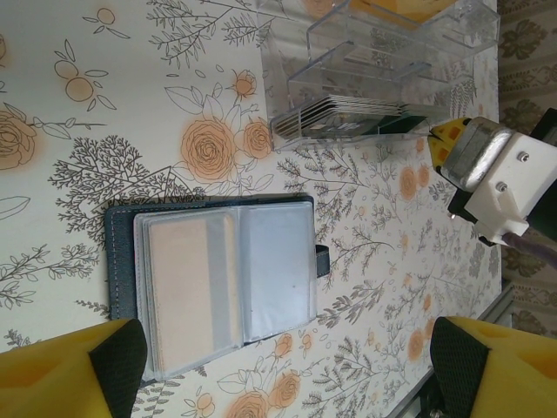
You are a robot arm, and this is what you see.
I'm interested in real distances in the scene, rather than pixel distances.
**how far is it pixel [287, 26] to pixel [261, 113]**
About 75 mm

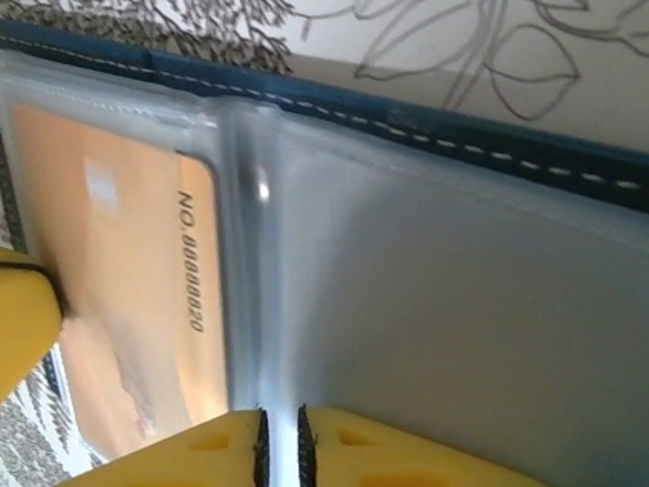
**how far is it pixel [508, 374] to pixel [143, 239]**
About 60 mm

